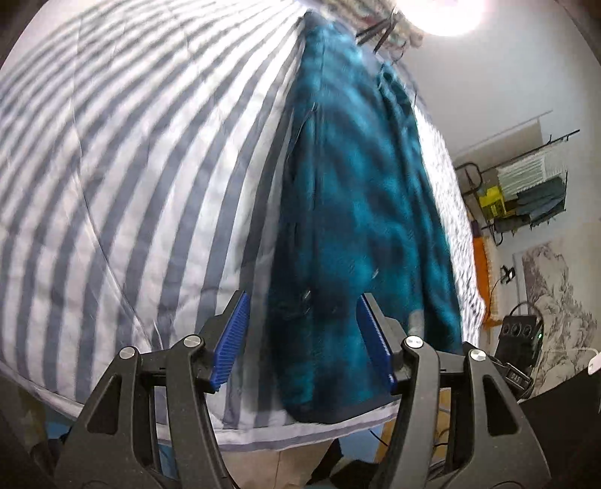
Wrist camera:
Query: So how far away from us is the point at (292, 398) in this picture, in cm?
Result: Approximately 12.2 centimeters
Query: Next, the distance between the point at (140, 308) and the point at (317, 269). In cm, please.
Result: Approximately 11.2 centimeters
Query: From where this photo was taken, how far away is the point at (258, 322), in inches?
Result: Approximately 5.7 inches
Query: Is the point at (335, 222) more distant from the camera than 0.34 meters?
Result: Nope
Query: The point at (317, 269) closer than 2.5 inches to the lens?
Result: Nope
